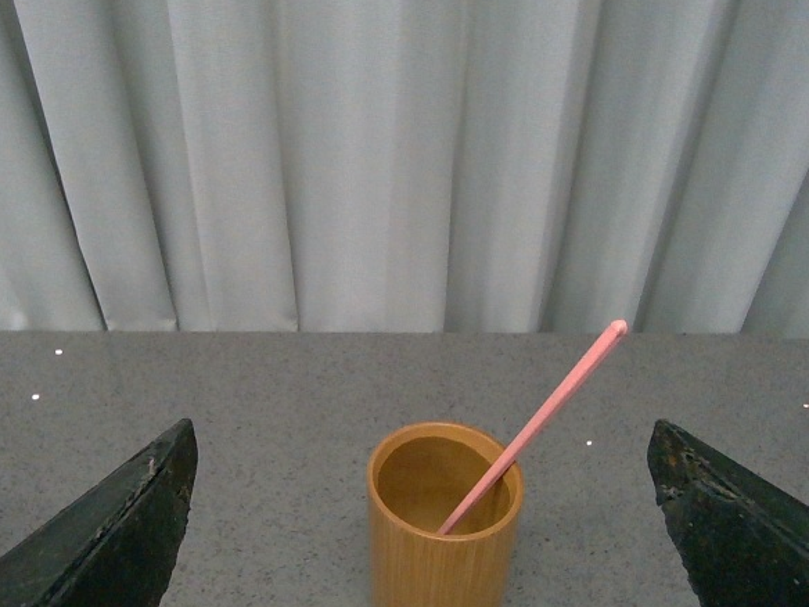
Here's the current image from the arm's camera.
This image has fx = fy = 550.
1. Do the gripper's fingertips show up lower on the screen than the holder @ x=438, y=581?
No.
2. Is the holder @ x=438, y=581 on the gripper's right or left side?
Right.
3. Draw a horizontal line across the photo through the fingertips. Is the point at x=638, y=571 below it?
Yes.
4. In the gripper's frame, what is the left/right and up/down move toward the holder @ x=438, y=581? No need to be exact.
Right by 3cm, down by 18cm.
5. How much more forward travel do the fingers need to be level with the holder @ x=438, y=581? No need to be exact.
Roughly 9cm.
